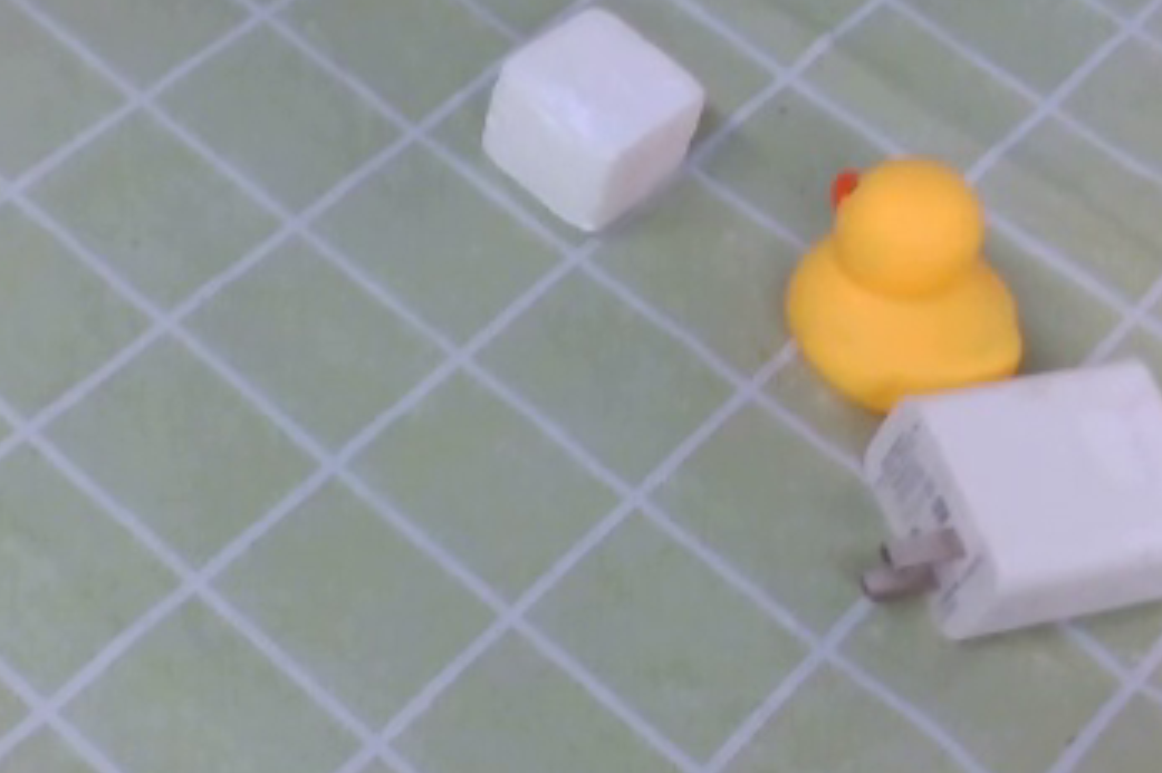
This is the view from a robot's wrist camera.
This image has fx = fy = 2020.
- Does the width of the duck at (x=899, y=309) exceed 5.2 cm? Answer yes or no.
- no
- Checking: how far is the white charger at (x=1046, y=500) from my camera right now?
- 39.9 cm
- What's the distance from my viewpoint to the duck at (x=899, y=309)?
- 42.8 cm
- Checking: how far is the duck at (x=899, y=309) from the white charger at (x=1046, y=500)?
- 5.4 cm
